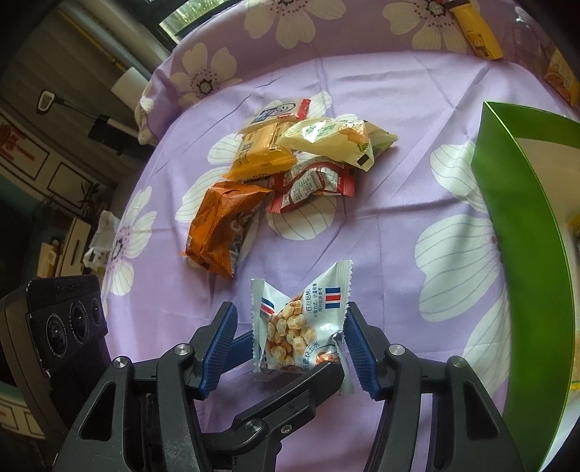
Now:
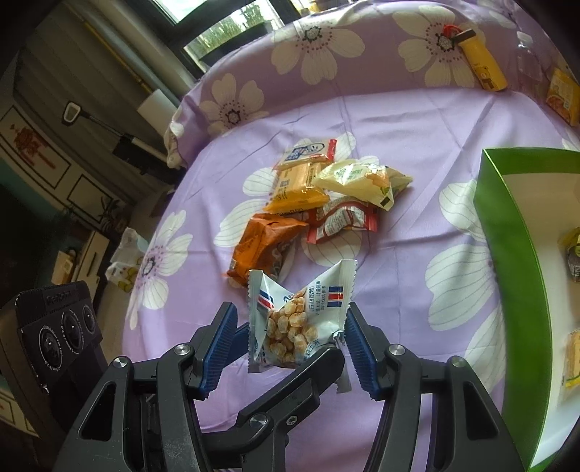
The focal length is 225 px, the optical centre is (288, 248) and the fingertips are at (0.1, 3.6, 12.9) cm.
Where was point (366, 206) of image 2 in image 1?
[341, 167]
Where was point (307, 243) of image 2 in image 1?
[271, 213]
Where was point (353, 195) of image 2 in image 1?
[326, 155]
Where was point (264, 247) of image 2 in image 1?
[219, 219]
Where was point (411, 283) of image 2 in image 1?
[397, 260]
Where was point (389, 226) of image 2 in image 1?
[369, 190]
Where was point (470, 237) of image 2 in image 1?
[469, 207]
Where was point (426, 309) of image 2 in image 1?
[416, 294]
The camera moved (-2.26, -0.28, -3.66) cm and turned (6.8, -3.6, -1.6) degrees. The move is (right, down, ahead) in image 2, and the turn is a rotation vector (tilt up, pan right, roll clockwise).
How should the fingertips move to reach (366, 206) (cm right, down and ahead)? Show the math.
Same point in image 1: (341, 167)
Lens distortion: too large to triangulate
Depth: about 22.0 cm
Right of the camera: about 8.1 cm
Down from the camera: about -4.4 cm
Offset = (right, down, depth) - fingertips = (8.1, -4.4, 22.0) - (0.1, 3.6, 12.9) = (8.0, -8.0, 9.1) cm
Between the fingers? no
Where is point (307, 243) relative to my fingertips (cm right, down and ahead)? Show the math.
Same point in image 1: (271, 213)
Lens distortion: small
Corrected for the turn = (271, 213) rotated by (-6.8, 3.6, 1.6) degrees = (286, 240)
Shift in x = 286 - 307 = -21 px
Pixels from centre = 286 - 288 = -2 px
Depth = (focal length * move right - pixels from centre * move ahead) / shift = (225 * (-2.26) - (-2) * (-3.66)) / (-21) = (-508.5 - 7.32) / (-21) = -515.82 / (-21) = 24.6 cm
Right of the camera = (x - centre x) * depth / focal length = (307 - 288) * 24.6 / 225 = 2.1 cm
Down from the camera = (y - centre y) * depth / focal length = (243 - 248) * 24.6 / 225 = -0.5 cm
Offset = (right, down, depth) - fingertips = (2.1, -0.5, 24.6) - (0.1, 3.6, 12.9) = (2.0, -4.1, 11.7) cm
Between the fingers? no
